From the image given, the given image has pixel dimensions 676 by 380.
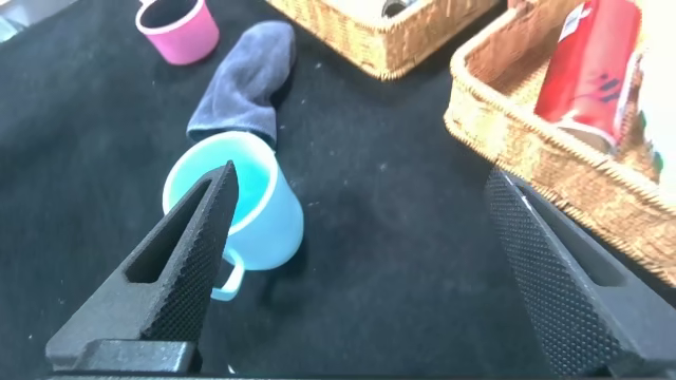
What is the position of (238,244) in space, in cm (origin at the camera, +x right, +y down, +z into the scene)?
(-6.3, 3.3, 22.3)

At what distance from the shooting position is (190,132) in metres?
0.34

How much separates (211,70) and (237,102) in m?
0.13

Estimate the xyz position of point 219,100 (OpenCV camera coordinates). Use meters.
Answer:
(-0.114, -0.090, 0.334)

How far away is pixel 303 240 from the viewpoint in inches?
11.67

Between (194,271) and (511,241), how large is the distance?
3.74 inches

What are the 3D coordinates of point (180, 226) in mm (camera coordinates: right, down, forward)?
(-44, 9, 97)

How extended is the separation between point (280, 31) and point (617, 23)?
0.31m

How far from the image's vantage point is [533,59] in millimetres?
332

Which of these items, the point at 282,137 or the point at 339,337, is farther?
the point at 282,137

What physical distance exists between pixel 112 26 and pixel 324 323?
0.56 metres

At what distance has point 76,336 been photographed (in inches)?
2.64

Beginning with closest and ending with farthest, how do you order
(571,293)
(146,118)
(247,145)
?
(571,293) < (247,145) < (146,118)

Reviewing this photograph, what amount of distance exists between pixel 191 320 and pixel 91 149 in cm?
41.4

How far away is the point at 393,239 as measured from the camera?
0.28m

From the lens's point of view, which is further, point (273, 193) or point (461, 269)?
point (461, 269)

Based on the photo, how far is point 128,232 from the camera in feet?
1.11

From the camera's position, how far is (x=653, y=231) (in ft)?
0.69

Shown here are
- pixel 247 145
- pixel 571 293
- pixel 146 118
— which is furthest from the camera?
pixel 146 118

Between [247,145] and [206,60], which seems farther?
[206,60]

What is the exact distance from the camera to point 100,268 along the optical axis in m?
0.32

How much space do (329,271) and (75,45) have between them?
0.55 metres

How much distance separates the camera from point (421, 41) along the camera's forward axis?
347 millimetres
